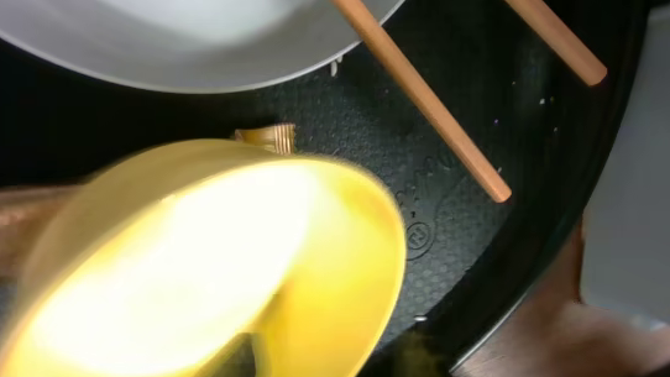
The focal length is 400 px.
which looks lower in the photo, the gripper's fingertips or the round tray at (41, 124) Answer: the gripper's fingertips
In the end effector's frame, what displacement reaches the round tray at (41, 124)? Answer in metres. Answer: left by 0.097 / up by 0.040 / forward by 0.060
